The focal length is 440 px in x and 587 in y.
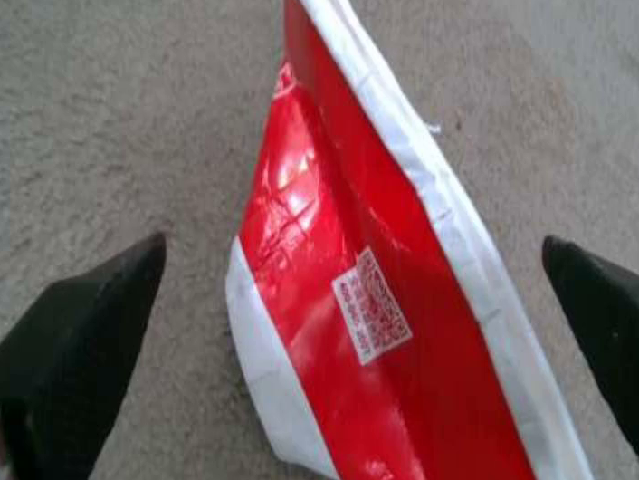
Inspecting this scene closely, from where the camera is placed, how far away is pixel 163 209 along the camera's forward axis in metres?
0.152

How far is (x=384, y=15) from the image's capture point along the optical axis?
19.9 centimetres

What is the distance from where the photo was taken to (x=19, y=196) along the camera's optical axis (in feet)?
0.463

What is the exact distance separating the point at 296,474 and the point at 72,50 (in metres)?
0.138

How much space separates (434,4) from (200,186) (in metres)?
0.130

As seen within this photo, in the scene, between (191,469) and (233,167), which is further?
(233,167)

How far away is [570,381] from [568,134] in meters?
0.088

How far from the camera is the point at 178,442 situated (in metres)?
0.137

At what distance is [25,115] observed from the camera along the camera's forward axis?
148 mm

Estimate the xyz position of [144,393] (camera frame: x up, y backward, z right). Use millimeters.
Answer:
(-36, -138, -55)

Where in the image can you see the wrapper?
(351, 293)

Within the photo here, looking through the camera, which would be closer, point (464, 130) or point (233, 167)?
point (233, 167)

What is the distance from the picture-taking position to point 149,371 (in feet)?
0.458

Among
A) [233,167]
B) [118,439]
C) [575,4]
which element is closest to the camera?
[118,439]

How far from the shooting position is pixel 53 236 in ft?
0.463

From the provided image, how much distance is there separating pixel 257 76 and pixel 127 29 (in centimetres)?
5.0

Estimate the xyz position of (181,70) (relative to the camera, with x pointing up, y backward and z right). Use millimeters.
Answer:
(49, -166, -53)

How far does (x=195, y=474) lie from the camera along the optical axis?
13.6 cm
